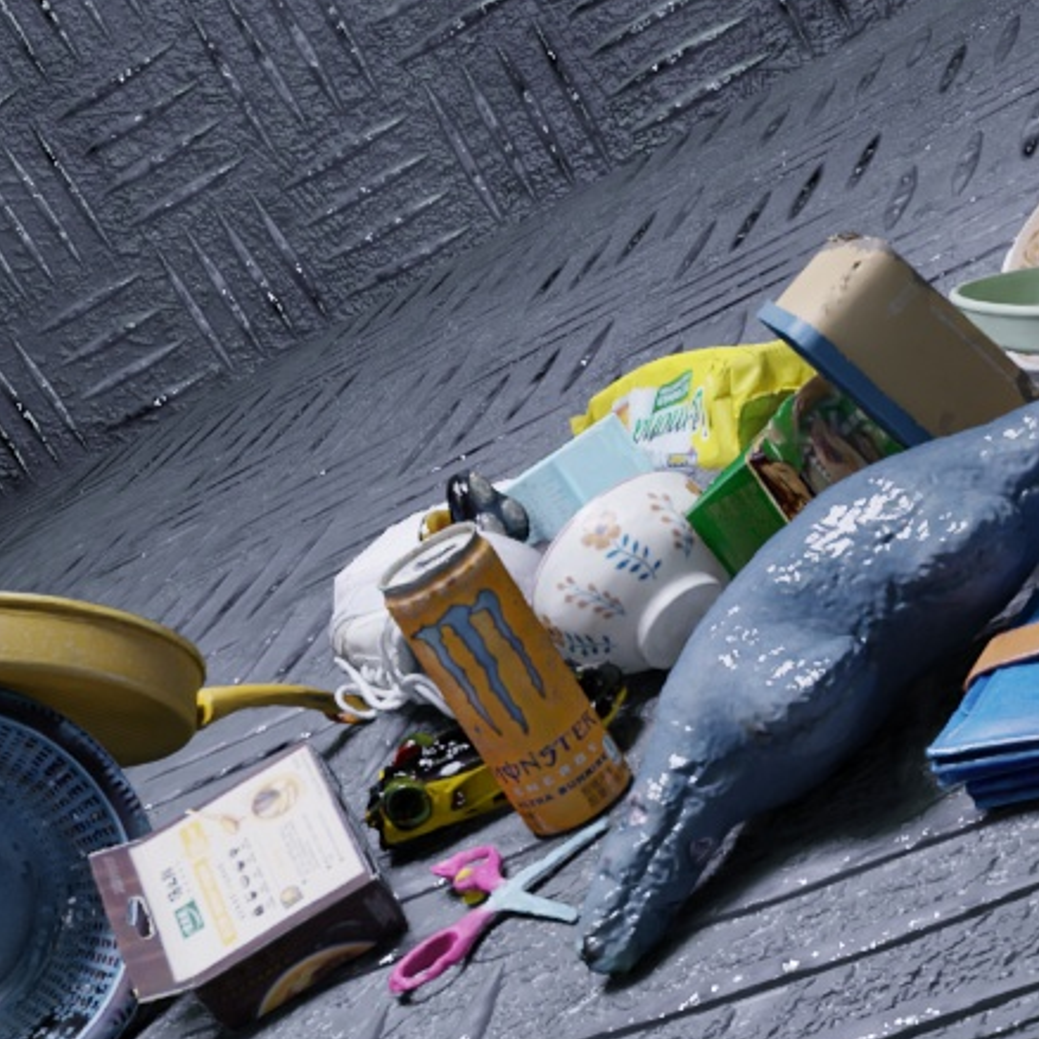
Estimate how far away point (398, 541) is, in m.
1.455
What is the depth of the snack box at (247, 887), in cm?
106.1
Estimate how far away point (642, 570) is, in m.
1.099
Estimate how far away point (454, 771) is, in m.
1.091
